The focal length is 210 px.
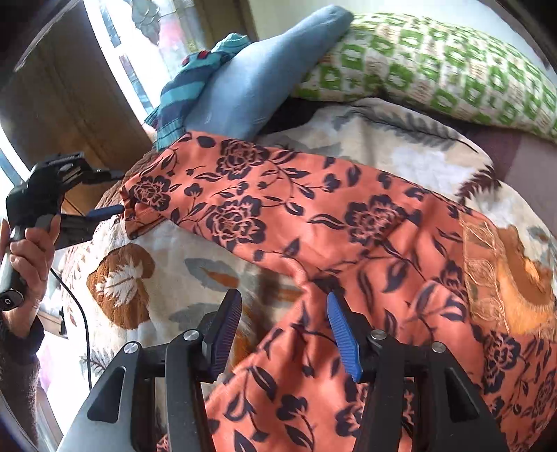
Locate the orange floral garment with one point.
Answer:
(313,223)

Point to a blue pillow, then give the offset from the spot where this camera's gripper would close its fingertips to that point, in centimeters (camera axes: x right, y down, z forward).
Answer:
[257, 72], offset (-3.6, -27.0, 10.4)

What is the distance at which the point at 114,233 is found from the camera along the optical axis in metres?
0.24

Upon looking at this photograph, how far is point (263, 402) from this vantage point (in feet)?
0.39

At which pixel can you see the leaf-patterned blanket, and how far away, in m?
[195,270], 0.201 m

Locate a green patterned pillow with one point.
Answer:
(434, 65)

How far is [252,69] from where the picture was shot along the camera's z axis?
235 millimetres

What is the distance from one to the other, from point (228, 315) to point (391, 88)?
1.194ft

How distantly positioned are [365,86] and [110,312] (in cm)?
47.8

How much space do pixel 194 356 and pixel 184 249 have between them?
0.17m

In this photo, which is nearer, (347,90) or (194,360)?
(194,360)

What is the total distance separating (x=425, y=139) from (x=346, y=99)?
14.4 centimetres

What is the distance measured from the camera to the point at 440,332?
0.386 feet

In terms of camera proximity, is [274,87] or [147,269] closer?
[147,269]

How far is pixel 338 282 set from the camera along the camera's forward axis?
15.6 cm

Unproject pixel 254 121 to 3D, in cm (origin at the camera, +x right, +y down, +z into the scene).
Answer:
(-3.9, -16.4, 26.9)

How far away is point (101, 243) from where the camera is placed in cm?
23.7

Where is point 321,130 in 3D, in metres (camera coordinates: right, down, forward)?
(0.056, -0.156, 0.280)

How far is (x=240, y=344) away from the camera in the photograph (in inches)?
6.13

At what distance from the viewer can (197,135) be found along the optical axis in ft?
0.74

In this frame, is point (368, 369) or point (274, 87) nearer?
point (368, 369)
